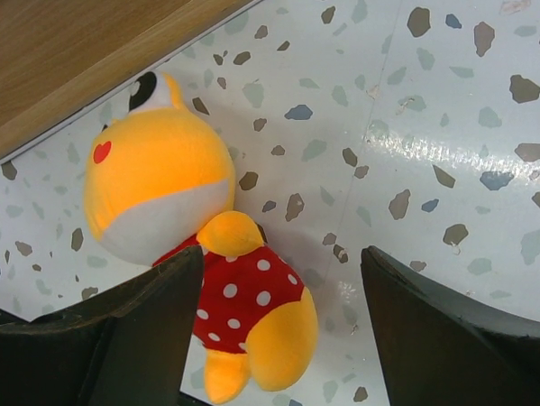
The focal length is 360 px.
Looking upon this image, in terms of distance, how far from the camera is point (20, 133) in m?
0.31

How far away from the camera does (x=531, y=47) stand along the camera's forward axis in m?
0.21

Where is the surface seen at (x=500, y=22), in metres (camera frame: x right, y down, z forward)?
(0.143, -0.112, 0.214)

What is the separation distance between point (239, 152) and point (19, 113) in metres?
0.20

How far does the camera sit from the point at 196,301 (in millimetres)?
139

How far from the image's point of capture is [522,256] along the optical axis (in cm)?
21.1

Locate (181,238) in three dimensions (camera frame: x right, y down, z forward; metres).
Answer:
(-0.050, 0.020, 0.202)

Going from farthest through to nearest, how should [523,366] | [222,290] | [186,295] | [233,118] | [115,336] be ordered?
[233,118]
[222,290]
[186,295]
[115,336]
[523,366]

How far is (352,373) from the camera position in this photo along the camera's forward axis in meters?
0.24

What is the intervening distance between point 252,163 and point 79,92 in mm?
157

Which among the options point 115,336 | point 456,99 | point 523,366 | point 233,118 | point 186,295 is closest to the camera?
point 523,366

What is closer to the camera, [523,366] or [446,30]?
[523,366]

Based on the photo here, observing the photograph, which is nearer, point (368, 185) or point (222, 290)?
point (222, 290)

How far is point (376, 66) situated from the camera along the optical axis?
236mm

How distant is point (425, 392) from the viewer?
0.265ft

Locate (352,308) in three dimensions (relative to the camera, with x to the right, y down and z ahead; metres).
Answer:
(0.058, 0.073, 0.242)

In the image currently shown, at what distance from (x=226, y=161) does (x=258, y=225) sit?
0.07 metres

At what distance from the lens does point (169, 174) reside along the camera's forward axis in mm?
188

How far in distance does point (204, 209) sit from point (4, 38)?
0.27m

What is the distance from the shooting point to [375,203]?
9.34 inches

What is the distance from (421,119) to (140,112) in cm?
17.5

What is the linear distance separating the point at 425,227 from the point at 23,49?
1.157 feet

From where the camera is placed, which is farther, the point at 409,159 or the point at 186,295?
the point at 409,159
